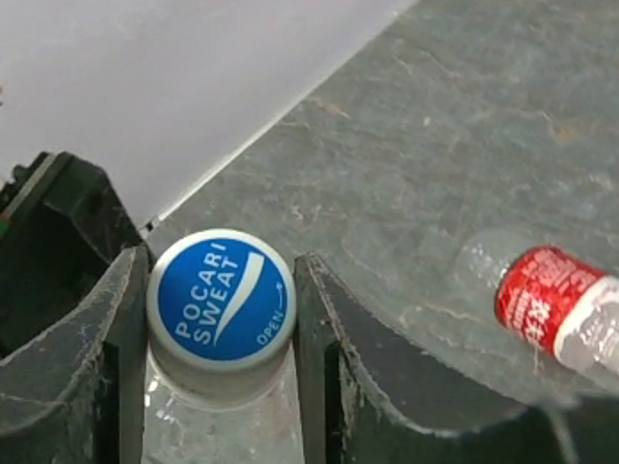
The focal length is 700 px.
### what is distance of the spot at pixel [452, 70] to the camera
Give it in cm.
68.1 cm

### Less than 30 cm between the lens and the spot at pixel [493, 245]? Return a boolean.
false

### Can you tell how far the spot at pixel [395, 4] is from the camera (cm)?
81.8 cm

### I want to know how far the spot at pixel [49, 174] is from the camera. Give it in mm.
223 mm

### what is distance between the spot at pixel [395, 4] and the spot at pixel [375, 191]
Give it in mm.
289 mm

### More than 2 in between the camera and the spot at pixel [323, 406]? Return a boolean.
true

